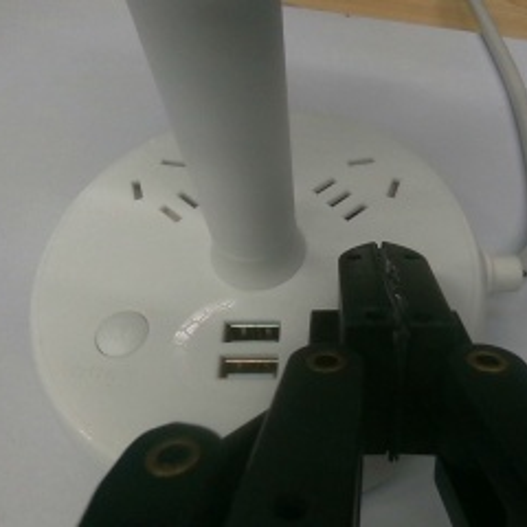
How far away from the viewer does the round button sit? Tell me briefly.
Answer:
Looking through the camera, the round button is about 11.3 centimetres away.
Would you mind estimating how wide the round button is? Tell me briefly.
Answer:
From the image, the width of the round button is estimated at 1.3 centimetres.
